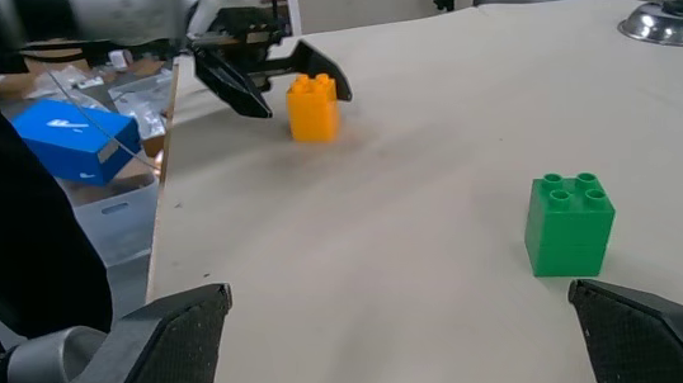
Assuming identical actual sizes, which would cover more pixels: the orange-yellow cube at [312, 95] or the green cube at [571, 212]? The green cube
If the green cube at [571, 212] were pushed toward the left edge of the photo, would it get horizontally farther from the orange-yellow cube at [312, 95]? No
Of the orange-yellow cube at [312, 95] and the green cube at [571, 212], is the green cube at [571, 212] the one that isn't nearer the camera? No
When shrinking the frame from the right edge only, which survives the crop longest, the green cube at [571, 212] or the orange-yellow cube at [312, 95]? The orange-yellow cube
